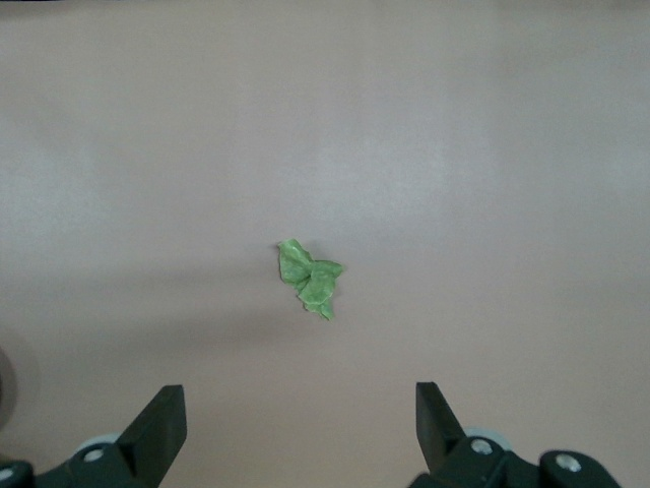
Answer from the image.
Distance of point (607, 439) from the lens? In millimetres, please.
Roughly 647 mm.
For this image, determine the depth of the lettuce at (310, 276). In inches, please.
The camera is 23.9 in from the lettuce at (310, 276).
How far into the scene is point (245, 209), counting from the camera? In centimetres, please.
The depth is 60.7 cm.
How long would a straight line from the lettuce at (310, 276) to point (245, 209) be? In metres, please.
Straight line: 0.143 m.
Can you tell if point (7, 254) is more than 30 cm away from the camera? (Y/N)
Y
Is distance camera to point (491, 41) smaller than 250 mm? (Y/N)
N
